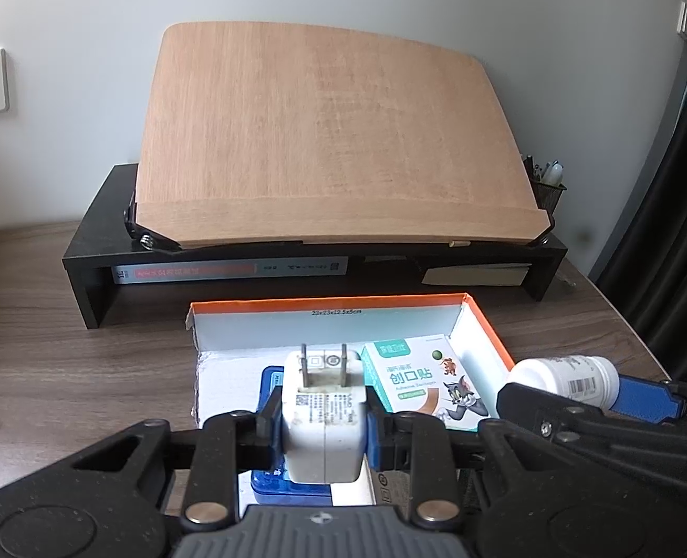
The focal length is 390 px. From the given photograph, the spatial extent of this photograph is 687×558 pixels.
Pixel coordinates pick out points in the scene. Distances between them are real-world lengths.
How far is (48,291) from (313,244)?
27.0 centimetres

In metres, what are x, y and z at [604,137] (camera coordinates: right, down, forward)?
(0.472, -0.263, 0.560)

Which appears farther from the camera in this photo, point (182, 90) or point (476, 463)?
point (182, 90)

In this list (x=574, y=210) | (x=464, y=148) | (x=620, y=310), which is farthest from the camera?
(x=620, y=310)

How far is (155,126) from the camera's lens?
287 mm

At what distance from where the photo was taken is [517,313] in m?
0.393

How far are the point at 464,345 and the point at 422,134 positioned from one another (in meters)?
0.201

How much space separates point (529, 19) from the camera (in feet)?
1.344

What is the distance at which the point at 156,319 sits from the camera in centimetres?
30.7

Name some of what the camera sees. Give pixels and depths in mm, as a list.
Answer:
- white charger (324, 421): 110 mm
- orange-rimmed box (326, 306): 290 mm
- plaster carton (423, 381): 257 mm
- white bottle (565, 374): 134 mm

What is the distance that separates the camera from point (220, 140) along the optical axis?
29.8 cm

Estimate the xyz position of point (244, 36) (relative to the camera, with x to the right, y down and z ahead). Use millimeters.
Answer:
(-98, -253, 341)

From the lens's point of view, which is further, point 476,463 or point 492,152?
point 492,152

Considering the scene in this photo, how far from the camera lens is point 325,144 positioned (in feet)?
1.058

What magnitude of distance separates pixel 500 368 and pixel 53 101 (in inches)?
20.95

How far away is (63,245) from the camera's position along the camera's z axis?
367mm

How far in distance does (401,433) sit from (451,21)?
48.5 centimetres

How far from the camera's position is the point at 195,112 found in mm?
300
